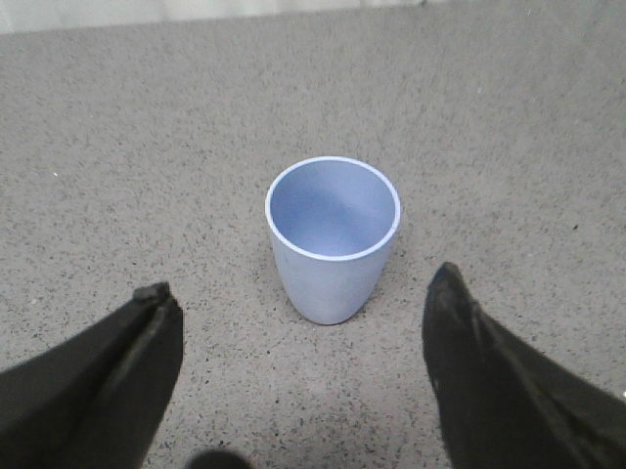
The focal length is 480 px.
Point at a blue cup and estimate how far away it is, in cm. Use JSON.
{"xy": [331, 205], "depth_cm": 33.6}
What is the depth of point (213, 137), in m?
0.473
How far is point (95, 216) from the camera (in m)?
0.407
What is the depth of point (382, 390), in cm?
31.5
